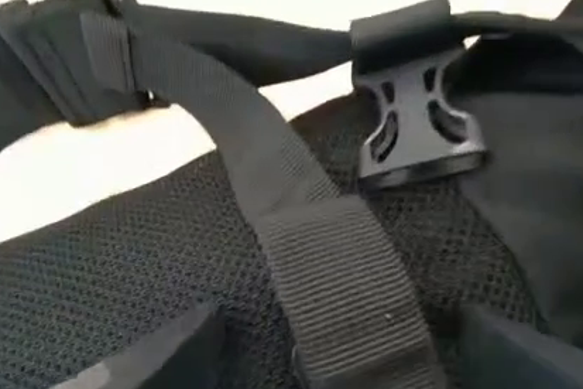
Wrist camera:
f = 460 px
For the TCP to reach the strap at 332,263, what translation is needed in the TCP frame?
Left: 0.2 inches; up: 0.8 inches; back: 0.2 inches.
